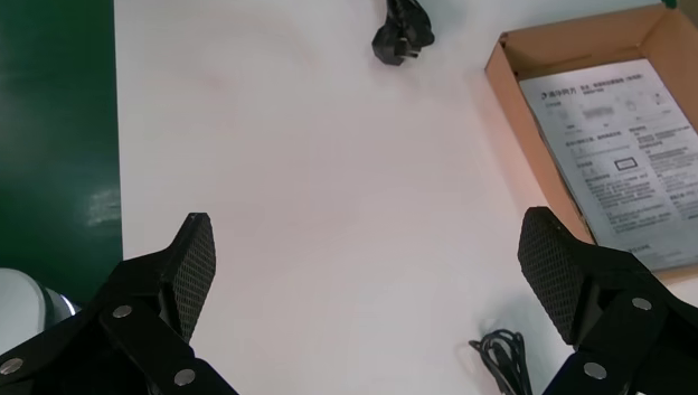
Question: Depth reading at the surface at (593, 55) in mm? Roughly is fine.
Answer: 503 mm

Question: Depth reading at the surface at (332, 43) in mm? Roughly is fine.
Answer: 496 mm

Question: Depth reading at the surface at (506, 208) in mm? Roughly is fine.
Answer: 428 mm

Question: Depth reading at the surface at (550, 122) in mm? Roughly is fine.
Answer: 469 mm

Question: Depth reading at the surface at (81, 139) in mm? Roughly is fine.
Answer: 1177 mm

Question: Depth reading at the surface at (142, 231) in mm? Roughly is fine.
Answer: 390 mm

